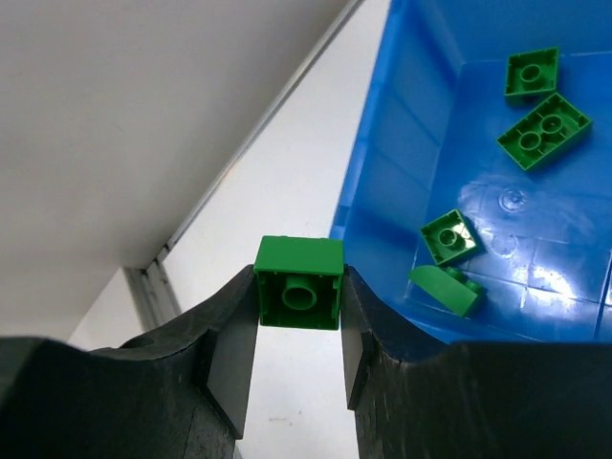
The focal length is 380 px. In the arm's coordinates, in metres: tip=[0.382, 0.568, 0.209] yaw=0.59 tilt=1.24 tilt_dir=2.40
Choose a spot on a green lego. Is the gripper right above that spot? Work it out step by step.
Green lego: at (298, 270)
Where the gripper would land: (299, 275)
Error right in the image ≈ 0.010 m
Error up in the image ≈ -0.001 m
Image right, in the arm's axes = (cos(yaw), sin(yaw)) = (cos(0.59), sin(0.59)) = (0.831, 0.556)
Image up, in the arm's axes = (-sin(yaw), cos(yaw)) = (-0.556, 0.831)
Move = error right × image right + error up × image up = 0.010 × (0.831, 0.556) + (-0.001) × (-0.556, 0.831) = (0.009, 0.005) m
Goal = tip + move = (0.382, 0.568) + (0.009, 0.005) = (0.391, 0.573) m
Length of the move = √(0.009² + 0.005²) = 0.010 m
Lined up (within 0.02 m)? 0.010 < 0.02, so yes
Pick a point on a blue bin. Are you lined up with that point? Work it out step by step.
Blue bin: at (427, 158)
Where the gripper would land: (299, 275)
Error right in the image ≈ 0.010 m
Error up in the image ≈ 0.110 m
Image right, in the arm's axes = (cos(yaw), sin(yaw)) = (cos(0.59), sin(0.59)) = (0.831, 0.556)
Image up, in the arm's axes = (-sin(yaw), cos(yaw)) = (-0.556, 0.831)
Move = error right × image right + error up × image up = 0.010 × (0.831, 0.556) + 0.110 × (-0.556, 0.831) = (-0.053, 0.097) m
Goal = tip + move = (0.382, 0.568) + (-0.053, 0.097) = (0.329, 0.665) m
Length of the move = √((-0.053)² + 0.097²) = 0.111 m
Lined up (within 0.02 m)? 0.111 ≥ 0.02, so no
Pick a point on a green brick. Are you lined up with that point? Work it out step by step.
Green brick: at (532, 72)
Where the gripper would land: (299, 275)
Error right in the image ≈ 0.089 m
Error up in the image ≈ 0.156 m
Image right, in the arm's axes = (cos(yaw), sin(yaw)) = (cos(0.59), sin(0.59)) = (0.831, 0.556)
Image up, in the arm's axes = (-sin(yaw), cos(yaw)) = (-0.556, 0.831)
Move = error right × image right + error up × image up = 0.089 × (0.831, 0.556) + 0.156 × (-0.556, 0.831) = (-0.013, 0.179) m
Goal = tip + move = (0.382, 0.568) + (-0.013, 0.179) = (0.369, 0.747) m
Length of the move = √((-0.013)² + 0.179²) = 0.179 m
Lined up (within 0.02 m)? 0.179 ≥ 0.02, so no
